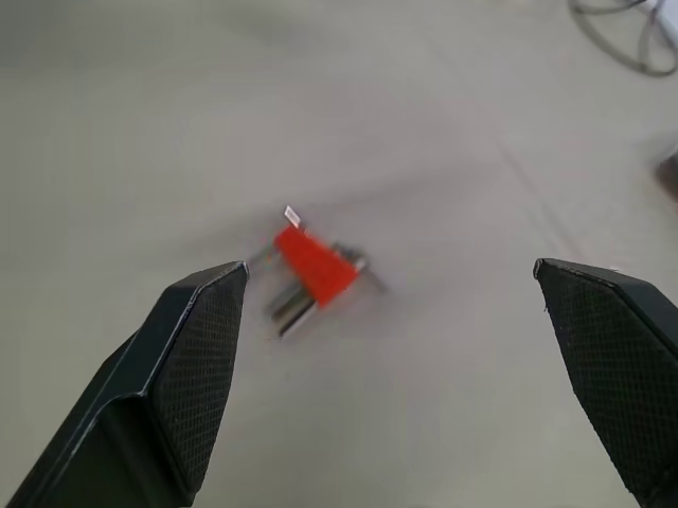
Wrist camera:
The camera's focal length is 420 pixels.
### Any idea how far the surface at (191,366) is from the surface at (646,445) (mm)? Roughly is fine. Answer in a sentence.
I'd say 74 millimeters.

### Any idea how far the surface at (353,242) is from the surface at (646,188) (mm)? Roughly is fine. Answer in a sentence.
I'd say 323 millimeters.

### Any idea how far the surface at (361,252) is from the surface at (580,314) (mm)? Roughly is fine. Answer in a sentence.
I'd say 183 millimeters.

